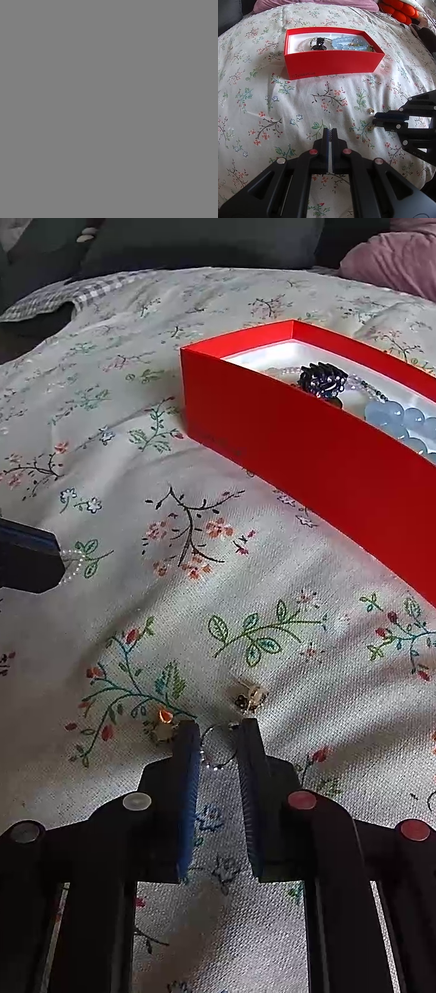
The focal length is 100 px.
> Estimate how far the small gold charm at (370,109) lies from the red box at (333,65) in the physical scene.
1) 9.9cm
2) 20.3cm
3) 4.8cm
4) 2.3cm
1
> Give the depth of the small gold charm at (370,109) relative to the camera.
1) 16.8cm
2) 9.9cm
1
> Find the real distance, not the image one, between the spot at (406,112) and the spot at (294,39).
1) 34.5cm
2) 23.6cm
2
> How far into the scene is the spot at (295,163), counting from the camera?
1) 2.7cm
2) 7.0cm
3) 4.3cm
4) 11.3cm
2
> Tell me the distance from the viewpoint to the red box at (333,65).
1) 29.0cm
2) 16.2cm
2
